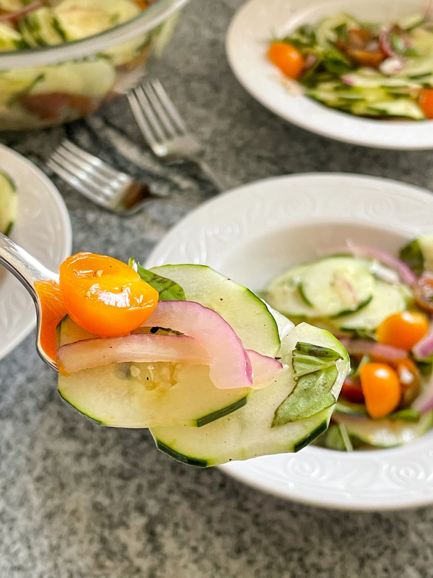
the silver fork @ (167, 129) depth from viewpoint: 41.9 cm
the red onion slice @ (379, 257) to the cucumber slice with green skin @ (256, 416) dist: 15.1 cm
camera range to the cucumber slice with green skin @ (256, 416): 22.7 cm
the point at (294, 353) depth value: 23.1 cm
the orange cherry tomato @ (105, 294) ↔ the silver fork @ (167, 129) distance: 21.2 cm
